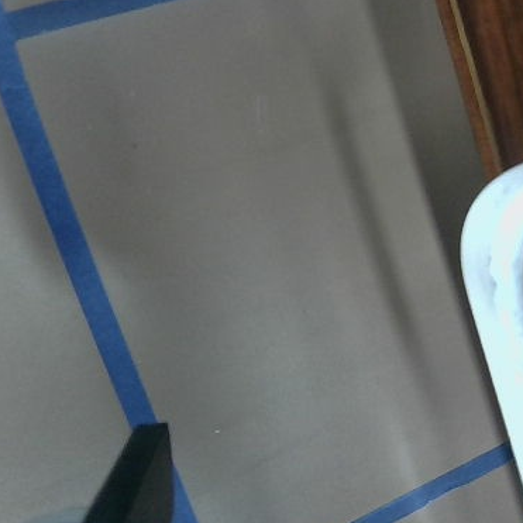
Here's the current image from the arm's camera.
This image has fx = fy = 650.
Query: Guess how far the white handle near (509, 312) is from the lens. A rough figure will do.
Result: about 14 centimeters
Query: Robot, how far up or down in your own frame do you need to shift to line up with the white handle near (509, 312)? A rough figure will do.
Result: up 4 centimeters
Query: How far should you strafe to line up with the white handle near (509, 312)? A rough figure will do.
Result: right 3 centimeters
